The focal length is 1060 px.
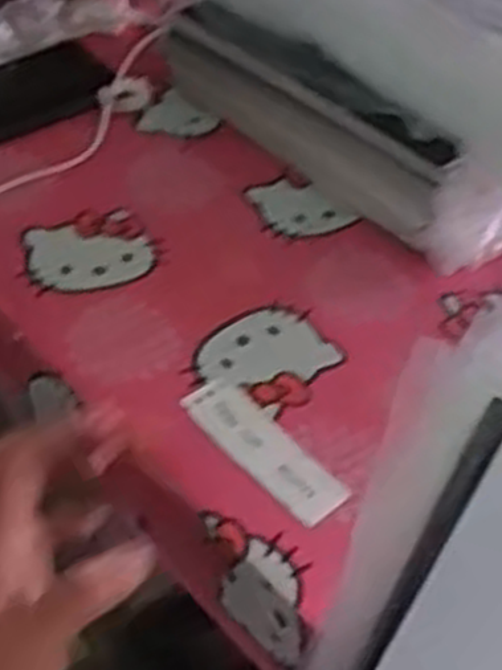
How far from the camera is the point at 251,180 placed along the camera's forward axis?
28.81 inches

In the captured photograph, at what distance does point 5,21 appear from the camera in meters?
0.80

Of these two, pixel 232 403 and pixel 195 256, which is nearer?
pixel 232 403

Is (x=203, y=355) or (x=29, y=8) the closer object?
(x=203, y=355)

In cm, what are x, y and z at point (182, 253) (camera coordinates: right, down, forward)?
(-4.4, -5.3, 68.0)

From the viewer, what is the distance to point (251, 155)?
29.54 inches

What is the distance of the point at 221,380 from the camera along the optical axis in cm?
60.8

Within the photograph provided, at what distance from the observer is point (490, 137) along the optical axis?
0.63m

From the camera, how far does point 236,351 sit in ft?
2.04

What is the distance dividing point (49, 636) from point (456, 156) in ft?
1.28

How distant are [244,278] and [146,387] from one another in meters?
0.10

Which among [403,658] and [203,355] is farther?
[203,355]

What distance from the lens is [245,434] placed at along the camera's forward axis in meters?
0.58

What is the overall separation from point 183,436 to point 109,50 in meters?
0.40

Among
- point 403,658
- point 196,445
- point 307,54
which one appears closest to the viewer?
point 403,658

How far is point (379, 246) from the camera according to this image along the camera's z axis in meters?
0.70

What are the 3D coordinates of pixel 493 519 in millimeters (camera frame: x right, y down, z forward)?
(86, 65, 377)

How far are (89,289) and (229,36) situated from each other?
0.23 m

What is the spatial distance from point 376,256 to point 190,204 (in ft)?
0.43

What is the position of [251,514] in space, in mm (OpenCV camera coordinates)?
(1, 90, 542)

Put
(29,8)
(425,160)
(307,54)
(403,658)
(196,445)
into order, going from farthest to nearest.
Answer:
1. (29,8)
2. (307,54)
3. (425,160)
4. (196,445)
5. (403,658)

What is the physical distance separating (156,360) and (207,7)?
0.29 meters

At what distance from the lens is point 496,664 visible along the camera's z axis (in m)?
0.39
